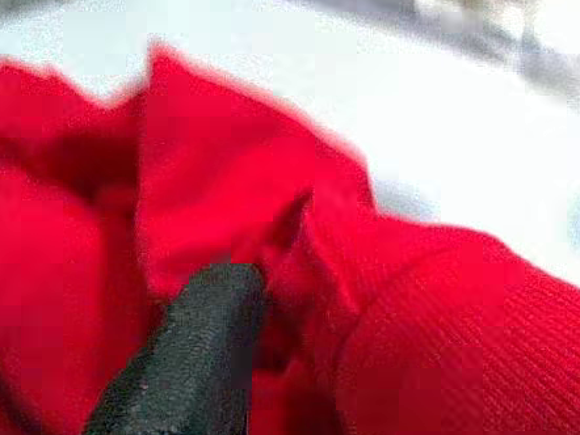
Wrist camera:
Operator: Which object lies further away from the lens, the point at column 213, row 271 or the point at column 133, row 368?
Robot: the point at column 213, row 271
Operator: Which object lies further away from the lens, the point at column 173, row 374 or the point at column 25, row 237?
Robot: the point at column 25, row 237
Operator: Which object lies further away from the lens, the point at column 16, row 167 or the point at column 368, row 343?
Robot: the point at column 16, row 167
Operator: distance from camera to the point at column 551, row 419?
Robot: approximately 5.9 centimeters
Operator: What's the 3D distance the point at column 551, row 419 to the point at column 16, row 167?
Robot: approximately 27.1 centimeters
